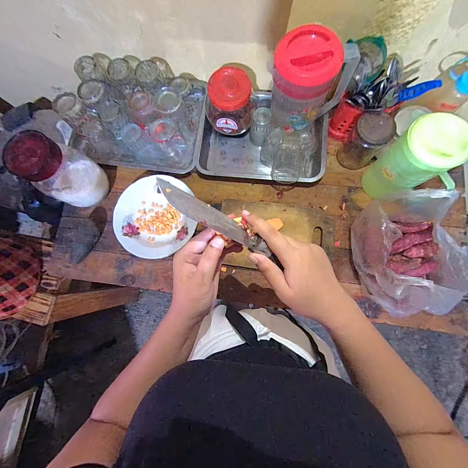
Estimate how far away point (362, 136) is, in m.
0.505
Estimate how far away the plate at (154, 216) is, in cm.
59.2
